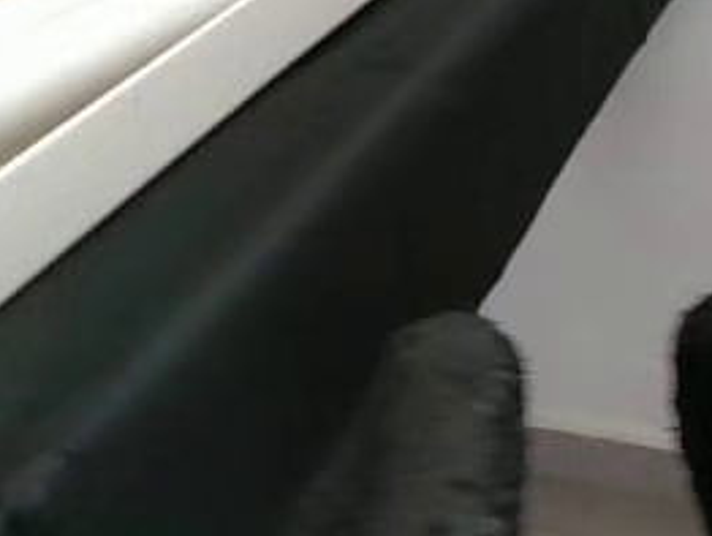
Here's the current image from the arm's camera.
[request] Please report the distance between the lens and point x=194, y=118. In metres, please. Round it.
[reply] roughly 0.40 metres
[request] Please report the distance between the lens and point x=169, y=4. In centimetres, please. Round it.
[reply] roughly 40 centimetres
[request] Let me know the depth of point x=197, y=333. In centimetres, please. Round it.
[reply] roughly 33 centimetres
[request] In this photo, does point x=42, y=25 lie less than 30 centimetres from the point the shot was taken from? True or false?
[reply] false
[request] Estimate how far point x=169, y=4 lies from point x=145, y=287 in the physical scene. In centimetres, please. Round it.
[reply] roughly 12 centimetres
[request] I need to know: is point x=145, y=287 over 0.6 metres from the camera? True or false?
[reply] false
